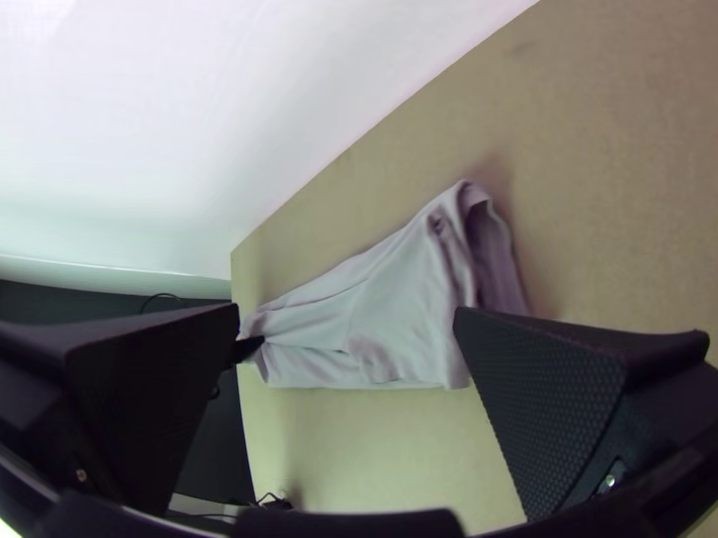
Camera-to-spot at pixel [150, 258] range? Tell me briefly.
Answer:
That's 38.8 inches.
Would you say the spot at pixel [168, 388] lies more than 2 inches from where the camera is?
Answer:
yes
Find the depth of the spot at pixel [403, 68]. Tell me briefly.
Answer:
Close to 14.3 inches.
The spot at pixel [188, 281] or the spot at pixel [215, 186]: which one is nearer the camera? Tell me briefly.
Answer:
The spot at pixel [215, 186] is nearer the lens.
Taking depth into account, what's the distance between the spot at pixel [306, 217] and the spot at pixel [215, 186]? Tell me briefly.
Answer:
That's roughly 7.7 inches.
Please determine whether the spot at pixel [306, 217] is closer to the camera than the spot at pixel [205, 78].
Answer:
no
